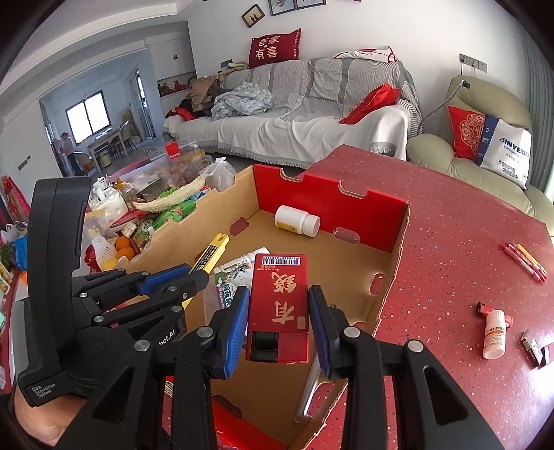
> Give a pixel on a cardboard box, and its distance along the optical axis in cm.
(391,277), 16 cm
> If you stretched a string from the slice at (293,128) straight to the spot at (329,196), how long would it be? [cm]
This photo doesn't show any slice.
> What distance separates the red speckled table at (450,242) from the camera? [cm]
28 cm
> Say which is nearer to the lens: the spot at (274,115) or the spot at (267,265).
the spot at (267,265)
